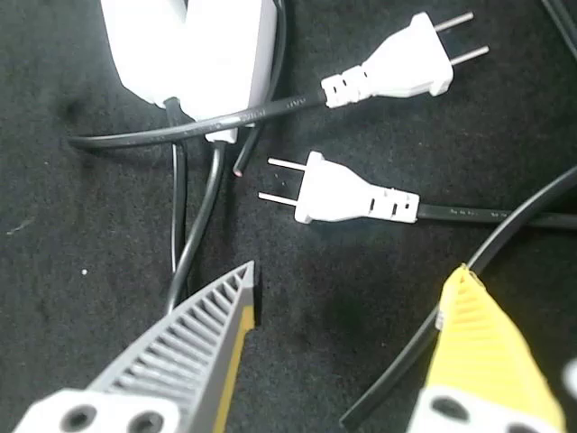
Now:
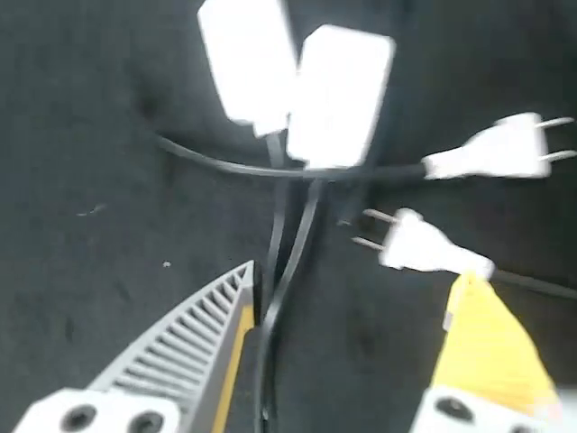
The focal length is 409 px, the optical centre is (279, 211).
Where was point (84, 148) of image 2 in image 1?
[15, 169]
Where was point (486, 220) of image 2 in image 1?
[405, 144]
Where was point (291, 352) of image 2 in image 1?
hidden
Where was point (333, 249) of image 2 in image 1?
[244, 217]
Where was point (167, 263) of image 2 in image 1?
[84, 271]
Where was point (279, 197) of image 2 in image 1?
[185, 172]
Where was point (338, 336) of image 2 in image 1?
[264, 323]
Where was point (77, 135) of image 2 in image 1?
[11, 159]
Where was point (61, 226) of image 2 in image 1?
out of view
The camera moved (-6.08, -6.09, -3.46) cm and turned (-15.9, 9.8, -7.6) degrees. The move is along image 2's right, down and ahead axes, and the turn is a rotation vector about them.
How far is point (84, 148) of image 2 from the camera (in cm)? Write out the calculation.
Match in image 1: (15, 169)
Lens distortion: small
Corrected for the turn = (15, 169) rotated by (15.9, -9.8, 7.6) degrees = (-111, -19)
Parallax in x = -111 − 84 = -195 px
Pixels from centre = -111 − 279 = -390 px
Depth = (focal length × move right − pixels from centre × move ahead) / parallax = (409 × (-6.08) − (-390) × (-3.46)) / (-195) = (-2486.72 − 1349.4) / (-195) = -3836.12 / (-195) = 19.7 cm
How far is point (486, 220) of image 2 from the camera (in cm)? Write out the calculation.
Match in image 1: (405, 144)
Lens distortion: small
Corrected for the turn = (405, 144) rotated by (15.9, -9.8, 7.6) degrees = (354, 38)
Parallax in y = 38 − 220 = -182 px
Pixels from centre = 38 − 211 = -173 px
Depth = (focal length × move down − pixels from centre × move ahead) / parallax = (409 × (-6.09) − (-173) × (-3.46)) / (-182) = (-2490.81 − 598.58) / (-182) = -3089.39 / (-182) = 17.0 cm
